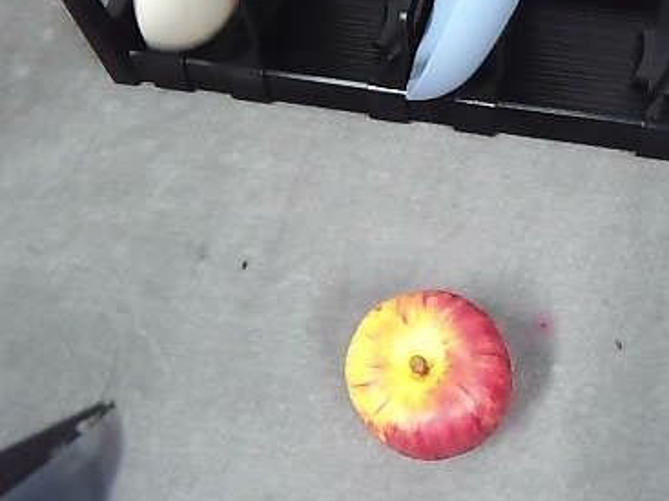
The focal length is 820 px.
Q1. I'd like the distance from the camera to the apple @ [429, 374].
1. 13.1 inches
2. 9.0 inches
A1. 1.

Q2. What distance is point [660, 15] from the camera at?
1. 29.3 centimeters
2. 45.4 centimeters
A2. 2.

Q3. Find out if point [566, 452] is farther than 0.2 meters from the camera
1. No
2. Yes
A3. 2.

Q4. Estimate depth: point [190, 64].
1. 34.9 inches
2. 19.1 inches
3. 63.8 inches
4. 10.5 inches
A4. 2.

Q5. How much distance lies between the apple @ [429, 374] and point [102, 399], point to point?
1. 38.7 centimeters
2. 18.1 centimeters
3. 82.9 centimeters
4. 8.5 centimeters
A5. 2.

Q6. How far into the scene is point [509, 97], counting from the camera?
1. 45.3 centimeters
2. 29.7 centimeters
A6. 1.

